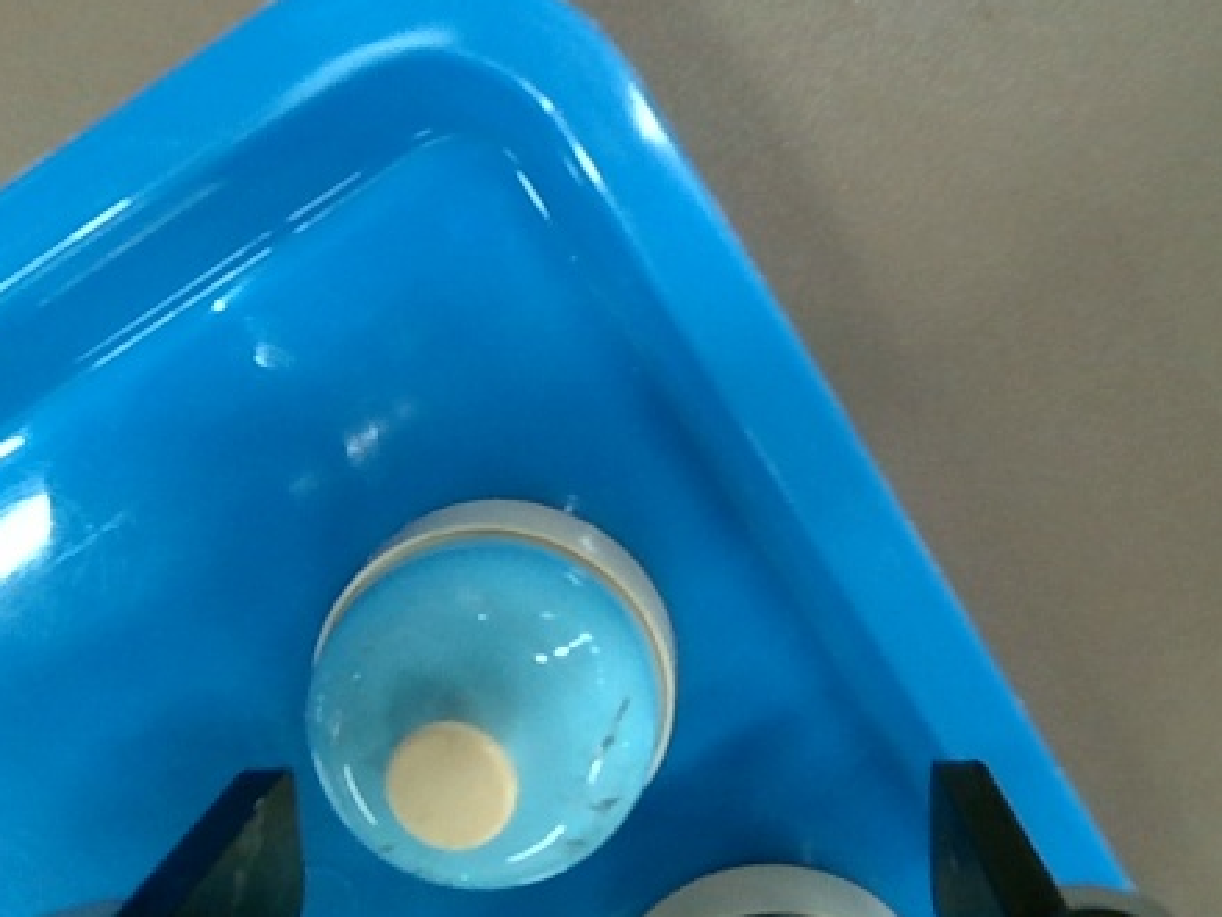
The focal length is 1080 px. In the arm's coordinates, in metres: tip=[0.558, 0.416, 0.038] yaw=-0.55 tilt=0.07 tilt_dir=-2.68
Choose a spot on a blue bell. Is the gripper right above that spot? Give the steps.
Blue bell: at (498, 687)
Spot straight below the gripper: (617, 760)
Offset right in the image ≈ -0.018 m
Offset up in the image ≈ 0.014 m
Image right, in the arm's axes = (cos(yaw), sin(yaw)) = (cos(-0.55), sin(-0.55)) = (0.853, -0.523)
Image up, in the arm's axes = (-sin(yaw), cos(yaw)) = (0.523, 0.853)
Move = offset right × image right + offset up × image up = -0.018 × (0.853, -0.523) + 0.014 × (0.523, 0.853) = (-0.008, 0.021) m
Target = tip + move = (0.558, 0.416) + (-0.008, 0.021) = (0.550, 0.437) m
Length of the move = √((-0.008)² + 0.021²) = 0.022 m
Lined up (within 0.02 m)? 0.022 ≥ 0.02, so no
